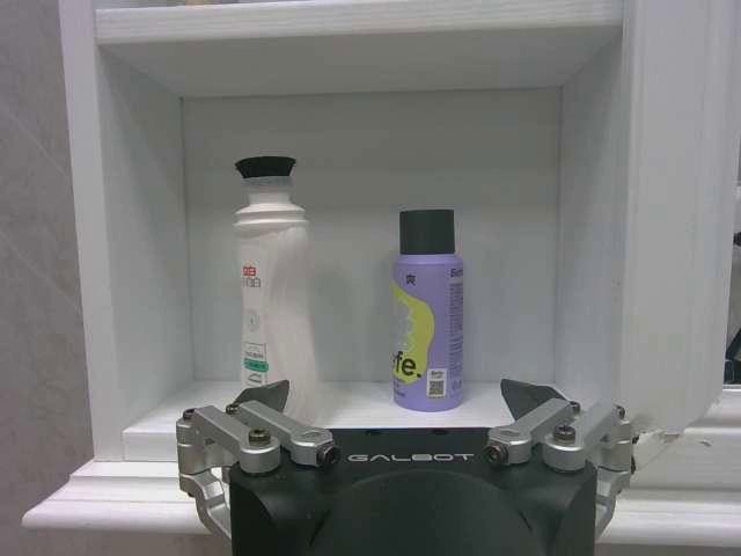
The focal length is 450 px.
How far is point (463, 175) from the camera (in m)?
0.313
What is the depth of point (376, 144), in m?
0.315
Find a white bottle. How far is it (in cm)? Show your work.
Position in the image: (271, 225)
Edges: (242, 291), (306, 288)
Span in the image = √((306 - 242)² + (291 - 288)²) = 64 px
Actual span ≈ 3.5 cm
Depth = focal length · actual span / span in the image = 450 · 3.5 / 64 = 24.6 cm
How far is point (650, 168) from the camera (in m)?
0.202
